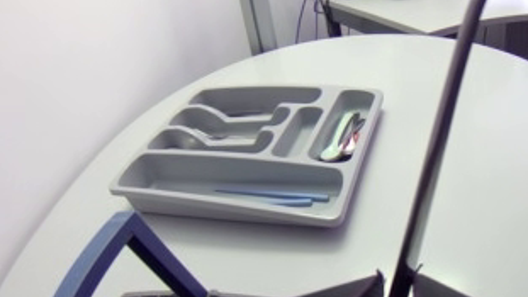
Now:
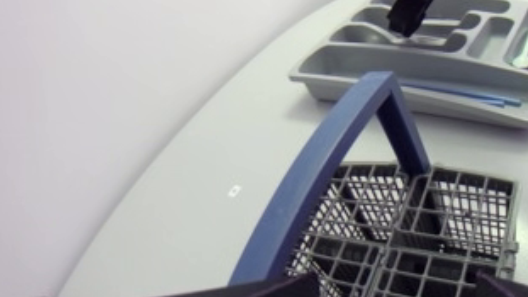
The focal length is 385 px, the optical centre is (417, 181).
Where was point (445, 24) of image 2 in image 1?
[258, 120]
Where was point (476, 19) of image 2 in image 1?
[286, 112]
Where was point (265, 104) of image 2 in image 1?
[95, 218]
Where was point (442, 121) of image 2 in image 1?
[252, 227]
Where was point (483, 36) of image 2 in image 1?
[291, 130]
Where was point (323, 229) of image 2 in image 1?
out of view
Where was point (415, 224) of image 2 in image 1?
out of view
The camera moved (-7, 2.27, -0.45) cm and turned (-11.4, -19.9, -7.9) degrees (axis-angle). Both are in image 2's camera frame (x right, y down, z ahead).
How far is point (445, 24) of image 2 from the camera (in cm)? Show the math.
Same point in image 1: (258, 120)
Lens distortion: too large to triangulate
Depth: about 59.2 cm
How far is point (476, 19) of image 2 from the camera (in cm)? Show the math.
Same point in image 1: (286, 112)
Lens distortion: too large to triangulate
Depth: about 55.8 cm
